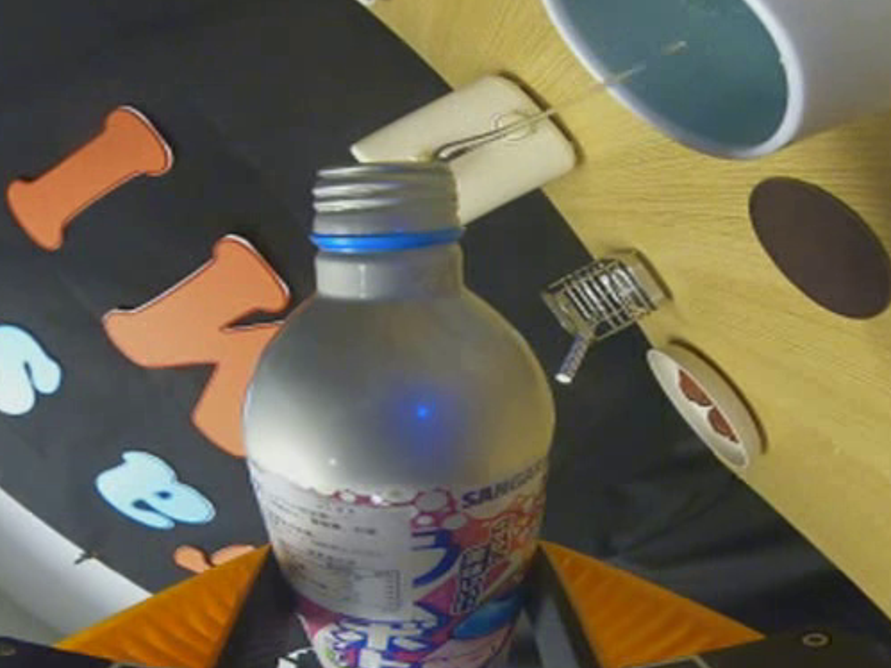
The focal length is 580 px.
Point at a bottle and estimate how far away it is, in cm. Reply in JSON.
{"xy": [402, 418], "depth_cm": 9.6}
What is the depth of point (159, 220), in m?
0.742
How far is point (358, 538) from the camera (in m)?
0.102
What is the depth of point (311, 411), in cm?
9.9
